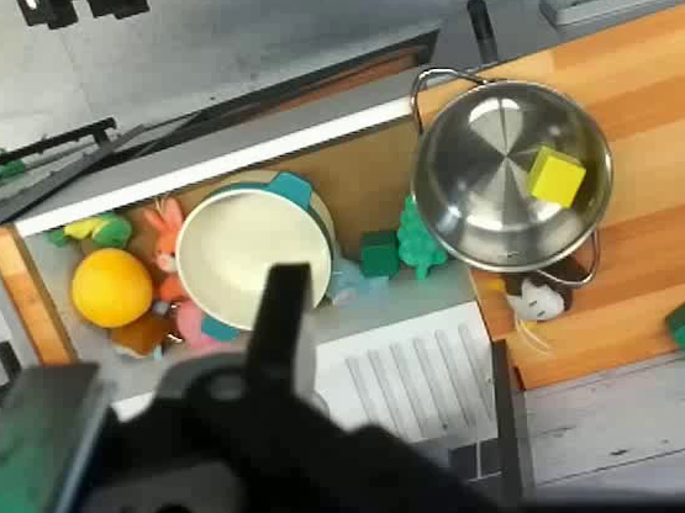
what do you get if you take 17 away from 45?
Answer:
you get 28.
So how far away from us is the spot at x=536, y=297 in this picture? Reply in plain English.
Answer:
The depth of the spot at x=536, y=297 is 664 mm.
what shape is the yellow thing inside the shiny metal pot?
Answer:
it's shaped like a cube.
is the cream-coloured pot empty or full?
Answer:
it's empty
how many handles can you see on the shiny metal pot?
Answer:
you can see two handles on it.
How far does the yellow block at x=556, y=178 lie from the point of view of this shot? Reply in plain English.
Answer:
The camera's distance to the yellow block at x=556, y=178 comes out to 620 mm.
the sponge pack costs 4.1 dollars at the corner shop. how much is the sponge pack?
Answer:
4.1 dollars
